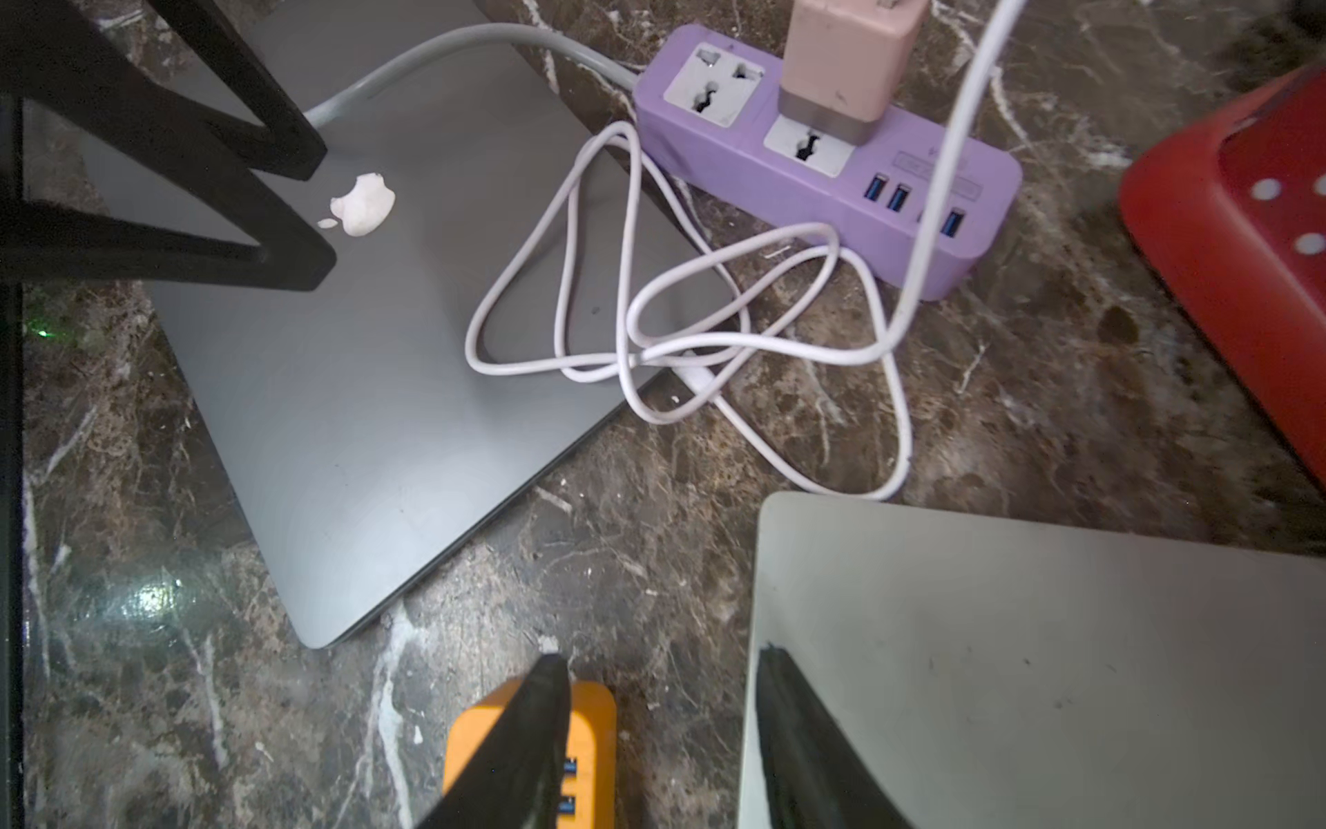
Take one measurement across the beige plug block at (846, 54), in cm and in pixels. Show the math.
Real span ≈ 4.2 cm
Opposite edges: (788, 31), (901, 76)
Span in the image = √((901 − 788)² + (76 − 31)²) = 122 px
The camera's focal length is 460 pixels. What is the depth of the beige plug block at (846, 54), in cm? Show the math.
Distance from the camera = focal length × real span / span in the image = 460 × 4.2 / 122 = 15.8 cm
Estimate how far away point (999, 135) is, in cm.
21.9
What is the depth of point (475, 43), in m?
0.239
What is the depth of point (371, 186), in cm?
22.6
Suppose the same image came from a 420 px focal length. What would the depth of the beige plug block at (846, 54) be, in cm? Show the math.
Distance from the camera = focal length × real span / span in the image = 420 × 4.2 / 122 = 14.5 cm
